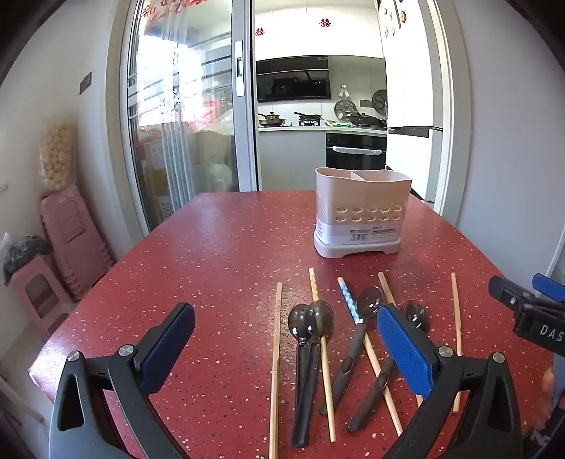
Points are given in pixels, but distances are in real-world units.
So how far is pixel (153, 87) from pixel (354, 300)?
approx. 102.9 cm
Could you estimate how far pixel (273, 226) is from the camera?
approx. 45.7 cm
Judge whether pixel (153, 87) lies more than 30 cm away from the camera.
yep
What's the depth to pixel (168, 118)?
approx. 68.9 cm
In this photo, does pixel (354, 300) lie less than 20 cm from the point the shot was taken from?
nope
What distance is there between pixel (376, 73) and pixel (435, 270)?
approx. 248.8 cm
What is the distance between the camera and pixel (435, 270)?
approx. 29.4 cm
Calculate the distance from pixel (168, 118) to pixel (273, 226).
approx. 68.0 cm
